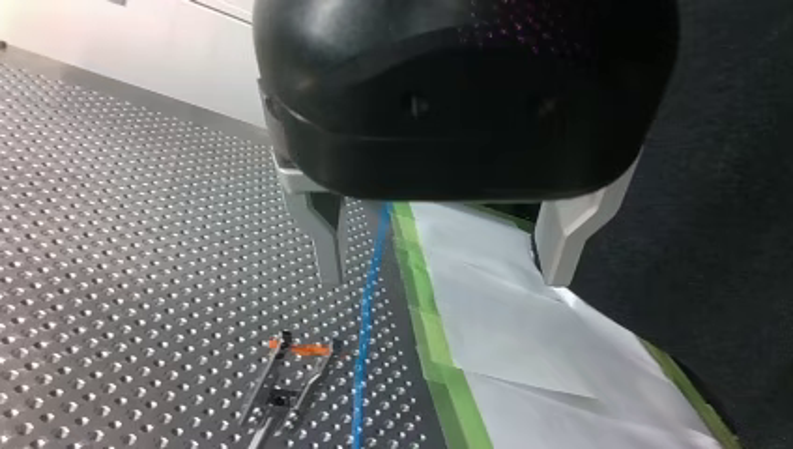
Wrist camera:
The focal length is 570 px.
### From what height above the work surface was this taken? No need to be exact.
Roughly 0.35 metres.

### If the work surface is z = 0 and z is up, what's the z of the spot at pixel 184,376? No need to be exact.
Roughly 0.00 metres.

